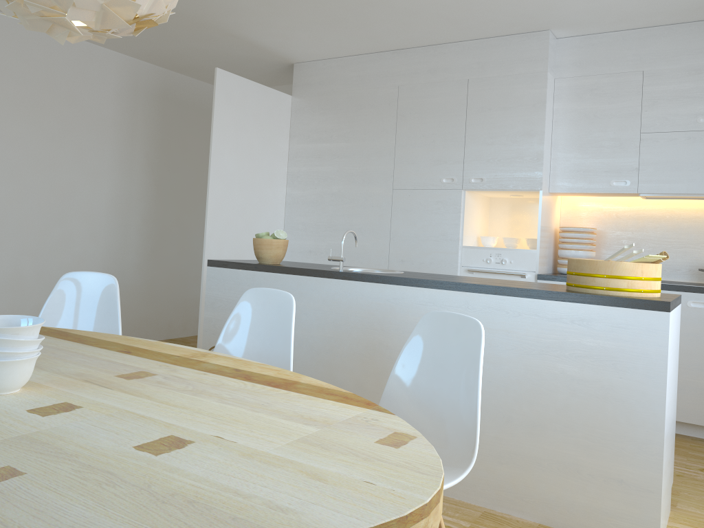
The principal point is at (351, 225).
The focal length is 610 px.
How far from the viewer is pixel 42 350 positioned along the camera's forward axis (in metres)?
1.81

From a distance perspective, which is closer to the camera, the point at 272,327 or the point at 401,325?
the point at 272,327

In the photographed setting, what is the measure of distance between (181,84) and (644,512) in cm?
546

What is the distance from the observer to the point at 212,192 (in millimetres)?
4764

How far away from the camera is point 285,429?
121 centimetres

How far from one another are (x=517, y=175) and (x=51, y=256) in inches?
151

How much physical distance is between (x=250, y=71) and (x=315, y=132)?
3.60 feet

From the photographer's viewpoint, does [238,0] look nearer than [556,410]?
No

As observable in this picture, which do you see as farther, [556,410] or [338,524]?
[556,410]

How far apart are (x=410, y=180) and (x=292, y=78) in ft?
6.43

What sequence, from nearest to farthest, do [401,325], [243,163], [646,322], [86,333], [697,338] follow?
[86,333] < [646,322] < [401,325] < [697,338] < [243,163]

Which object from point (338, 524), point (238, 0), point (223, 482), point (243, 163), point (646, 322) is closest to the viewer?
point (338, 524)

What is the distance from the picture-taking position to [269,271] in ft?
10.8

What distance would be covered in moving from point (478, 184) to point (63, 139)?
136 inches

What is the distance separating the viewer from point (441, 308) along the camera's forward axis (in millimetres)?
2759

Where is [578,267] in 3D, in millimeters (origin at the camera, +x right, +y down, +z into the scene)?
(959, 176, 2576)

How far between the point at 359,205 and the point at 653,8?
2543mm

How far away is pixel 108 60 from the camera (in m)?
5.49

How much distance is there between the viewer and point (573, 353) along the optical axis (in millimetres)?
2449

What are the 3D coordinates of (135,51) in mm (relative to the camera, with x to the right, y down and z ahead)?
(-1966, -1574, 5514)

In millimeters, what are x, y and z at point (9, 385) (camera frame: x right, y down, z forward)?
(-744, 347, 1322)

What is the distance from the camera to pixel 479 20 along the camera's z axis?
4.27 metres

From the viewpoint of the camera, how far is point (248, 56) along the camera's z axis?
17.8 feet
